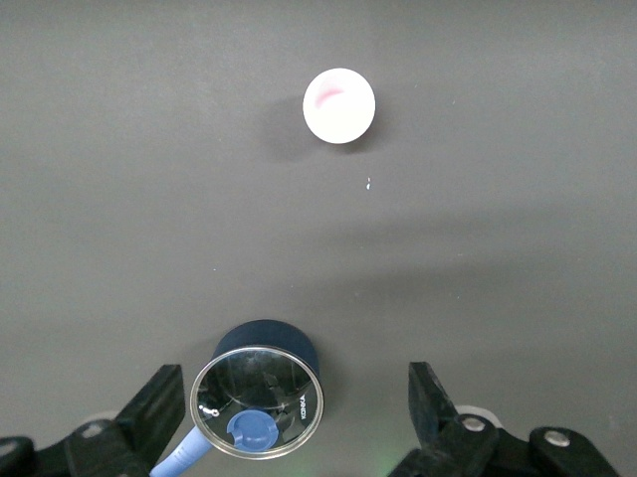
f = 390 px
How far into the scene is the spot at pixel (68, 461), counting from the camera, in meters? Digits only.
0.097
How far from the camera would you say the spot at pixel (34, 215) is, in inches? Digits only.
19.8
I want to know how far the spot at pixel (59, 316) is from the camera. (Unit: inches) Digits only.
21.4
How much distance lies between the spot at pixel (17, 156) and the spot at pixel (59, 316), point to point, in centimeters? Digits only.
22.3
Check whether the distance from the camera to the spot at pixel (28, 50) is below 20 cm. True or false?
false
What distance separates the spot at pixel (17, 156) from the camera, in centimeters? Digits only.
48.3
